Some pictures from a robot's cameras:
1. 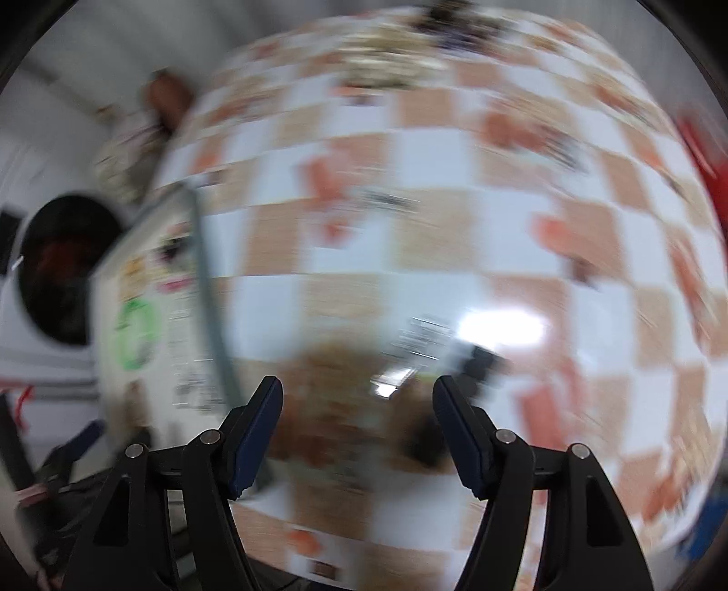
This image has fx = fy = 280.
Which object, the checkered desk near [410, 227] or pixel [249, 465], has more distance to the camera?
The checkered desk near [410, 227].
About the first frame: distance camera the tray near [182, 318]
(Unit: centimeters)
22.2 cm.
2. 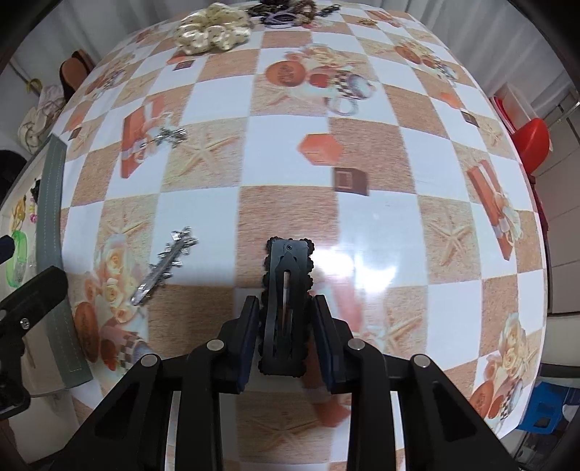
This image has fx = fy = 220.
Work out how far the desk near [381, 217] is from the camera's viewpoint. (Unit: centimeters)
14.0 cm.
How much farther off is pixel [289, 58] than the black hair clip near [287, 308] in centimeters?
5.9 cm.
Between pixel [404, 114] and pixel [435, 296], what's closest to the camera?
Pixel [435, 296].
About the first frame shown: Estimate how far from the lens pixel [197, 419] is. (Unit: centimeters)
20.2 cm.
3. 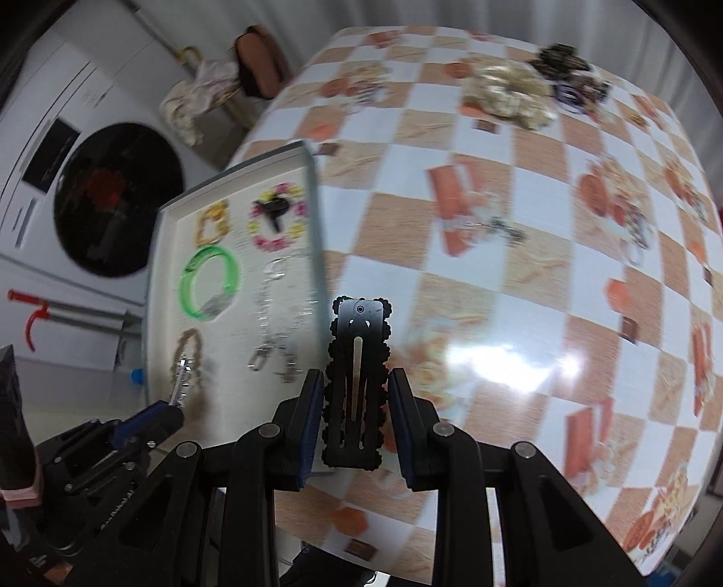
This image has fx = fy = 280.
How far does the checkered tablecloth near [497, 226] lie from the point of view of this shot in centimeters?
20.8 cm.
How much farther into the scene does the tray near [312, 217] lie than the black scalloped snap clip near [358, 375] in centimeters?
12.3 cm.
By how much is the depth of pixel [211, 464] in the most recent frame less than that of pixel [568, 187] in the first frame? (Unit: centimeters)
9.2 cm.
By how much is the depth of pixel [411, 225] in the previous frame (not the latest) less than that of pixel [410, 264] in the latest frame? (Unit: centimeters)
8.3 cm.
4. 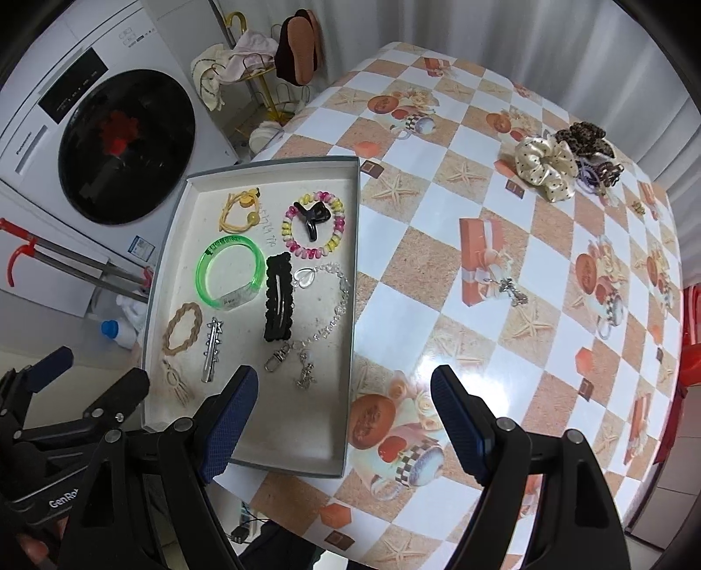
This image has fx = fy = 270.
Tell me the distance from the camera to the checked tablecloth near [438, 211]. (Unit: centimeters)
26.2 cm.
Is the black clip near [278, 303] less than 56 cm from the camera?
Yes.
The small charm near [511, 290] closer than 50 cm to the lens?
Yes.
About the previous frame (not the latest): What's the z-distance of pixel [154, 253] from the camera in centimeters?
26.7 cm.
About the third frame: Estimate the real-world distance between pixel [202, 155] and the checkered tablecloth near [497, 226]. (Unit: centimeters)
105.3 cm.
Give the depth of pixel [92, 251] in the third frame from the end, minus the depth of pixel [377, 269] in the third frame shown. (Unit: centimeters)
-8.9 cm.
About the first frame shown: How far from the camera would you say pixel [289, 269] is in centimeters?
20.6 cm.
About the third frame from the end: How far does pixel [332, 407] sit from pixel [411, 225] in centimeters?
13.4 cm.
